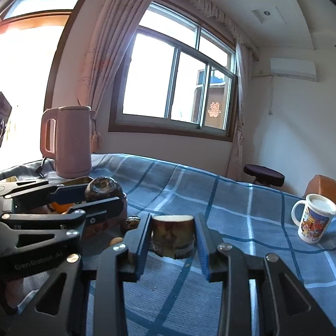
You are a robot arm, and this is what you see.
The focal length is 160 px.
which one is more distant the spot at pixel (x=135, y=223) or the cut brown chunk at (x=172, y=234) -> The spot at pixel (x=135, y=223)
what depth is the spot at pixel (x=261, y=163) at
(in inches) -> Approx. 88.4 inches
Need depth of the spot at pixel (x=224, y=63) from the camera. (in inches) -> Approx. 78.6 inches
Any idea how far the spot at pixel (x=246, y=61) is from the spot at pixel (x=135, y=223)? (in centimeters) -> Approx. 263.3 centimeters
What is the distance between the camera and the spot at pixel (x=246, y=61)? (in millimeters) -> Approx. 1793 millimeters
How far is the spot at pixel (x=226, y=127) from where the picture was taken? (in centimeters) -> Approx. 224.6 centimeters
